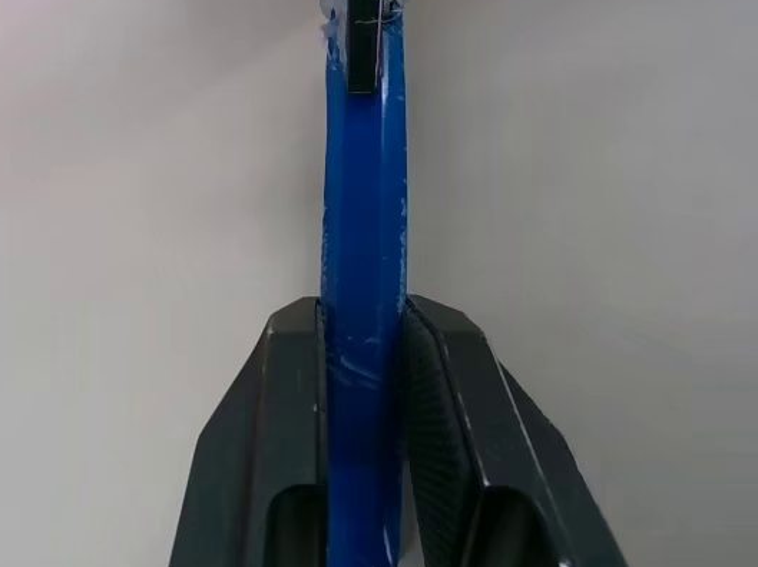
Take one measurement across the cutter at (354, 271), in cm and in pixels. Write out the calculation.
Actual size ~ 1.4 cm
Edge pixels: (321, 271), (406, 271)
Size in pixels = 406 - 321 = 85 px
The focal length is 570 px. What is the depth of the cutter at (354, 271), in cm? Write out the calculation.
Depth = focal length * actual size / size in pixels = 570 * 1.4 / 85 = 9.4 cm
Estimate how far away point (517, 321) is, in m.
0.082
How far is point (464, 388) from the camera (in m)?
0.069
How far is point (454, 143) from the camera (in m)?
0.098
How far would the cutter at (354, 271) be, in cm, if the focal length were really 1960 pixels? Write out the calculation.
Depth = focal length * actual size / size in pixels = 1960 * 1.4 / 85 = 32.3 cm
